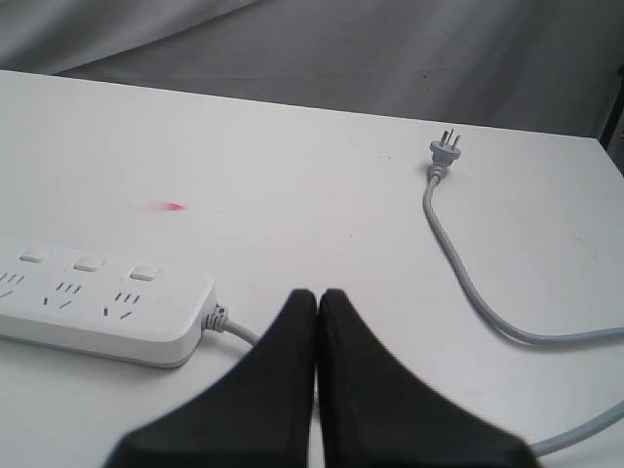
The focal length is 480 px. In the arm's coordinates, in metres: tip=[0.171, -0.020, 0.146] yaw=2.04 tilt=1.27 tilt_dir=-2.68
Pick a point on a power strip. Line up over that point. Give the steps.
Power strip: at (94, 302)
Spot straight below the gripper: below the picture
Offset right in the picture ≈ -0.132 m
Offset up in the picture ≈ 0.134 m
Picture right, in the arm's axes = (cos(yaw), sin(yaw)) = (cos(2.04), sin(2.04)) = (-0.452, 0.892)
Picture up, in the arm's axes = (-sin(yaw), cos(yaw)) = (-0.892, -0.452)
Move = offset right × picture right + offset up × picture up = -0.132 × (-0.452, 0.892) + 0.134 × (-0.892, -0.452) = (-0.060, -0.178) m
Target = tip + move = (0.171, -0.020) + (-0.060, -0.178) = (0.111, -0.198) m
Length of the move = √((-0.060)² + (-0.178)²) = 0.188 m
Already lined up (within 0.02 m)? 0.188 ≥ 0.02, so no
